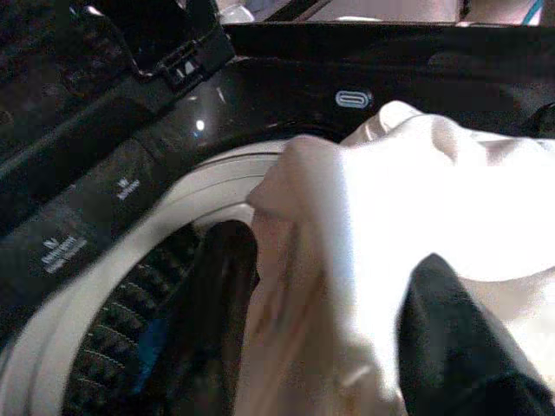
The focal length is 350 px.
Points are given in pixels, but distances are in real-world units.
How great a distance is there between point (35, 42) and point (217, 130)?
0.598ft

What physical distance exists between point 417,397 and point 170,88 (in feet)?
1.176

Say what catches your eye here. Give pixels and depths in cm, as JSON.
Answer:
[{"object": "ribbed drum", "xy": [113, 347], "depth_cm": 46.7}]

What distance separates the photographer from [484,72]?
0.926 ft

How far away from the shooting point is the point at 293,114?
410mm

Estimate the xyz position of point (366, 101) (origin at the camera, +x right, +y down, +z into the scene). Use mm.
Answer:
(85, -107, 351)

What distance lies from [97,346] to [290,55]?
0.429 meters

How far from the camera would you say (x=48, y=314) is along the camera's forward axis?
1.258ft

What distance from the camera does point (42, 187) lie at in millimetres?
318

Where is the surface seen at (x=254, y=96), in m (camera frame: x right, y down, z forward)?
(-0.031, -0.132, 0.412)

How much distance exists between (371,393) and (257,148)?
16.17 inches

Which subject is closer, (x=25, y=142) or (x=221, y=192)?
(x=25, y=142)

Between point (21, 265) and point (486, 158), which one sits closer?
point (486, 158)

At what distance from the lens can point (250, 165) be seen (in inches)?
18.78

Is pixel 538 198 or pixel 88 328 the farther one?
pixel 88 328

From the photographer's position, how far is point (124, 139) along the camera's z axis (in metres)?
0.354

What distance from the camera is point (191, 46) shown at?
1.159 feet

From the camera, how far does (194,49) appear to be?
35.7 cm
